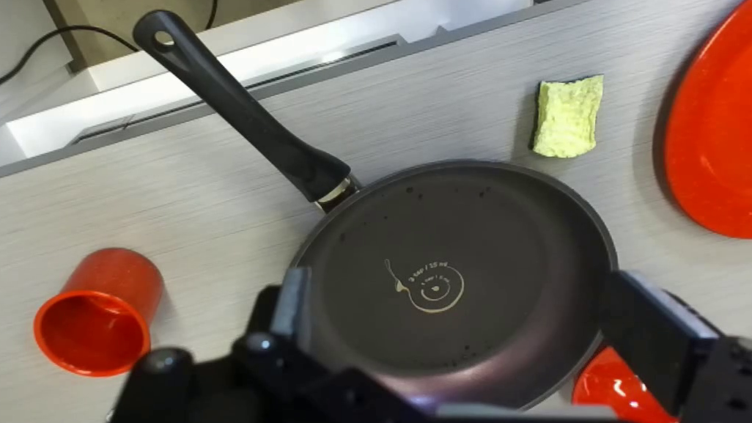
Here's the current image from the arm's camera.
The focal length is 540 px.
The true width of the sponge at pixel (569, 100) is 1.9 in.
